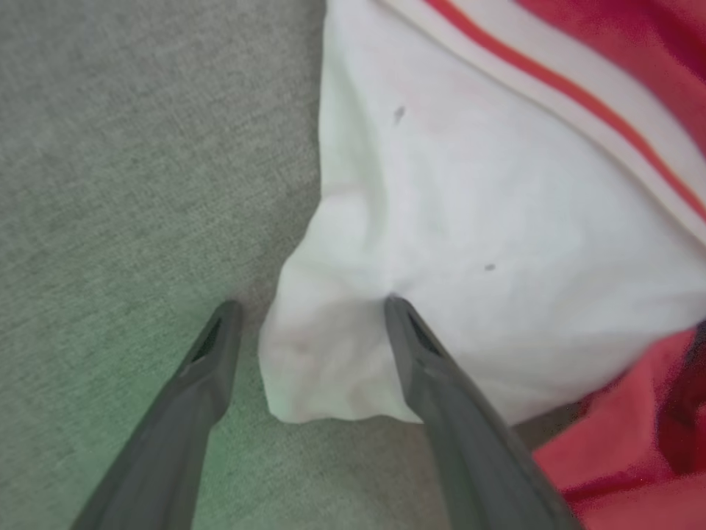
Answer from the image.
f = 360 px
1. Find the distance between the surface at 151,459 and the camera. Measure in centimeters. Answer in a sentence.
Along the camera's viewing axis, the surface at 151,459 is 5.8 centimeters out.
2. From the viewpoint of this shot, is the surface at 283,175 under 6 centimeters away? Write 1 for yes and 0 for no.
0
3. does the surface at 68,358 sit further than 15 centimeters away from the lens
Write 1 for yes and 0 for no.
0
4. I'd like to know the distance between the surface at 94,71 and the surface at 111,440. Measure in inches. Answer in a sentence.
From the surface at 94,71 to the surface at 111,440 it is 4.7 inches.
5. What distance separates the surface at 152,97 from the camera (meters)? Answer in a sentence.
In camera coordinates, the surface at 152,97 has a depth of 0.105 meters.
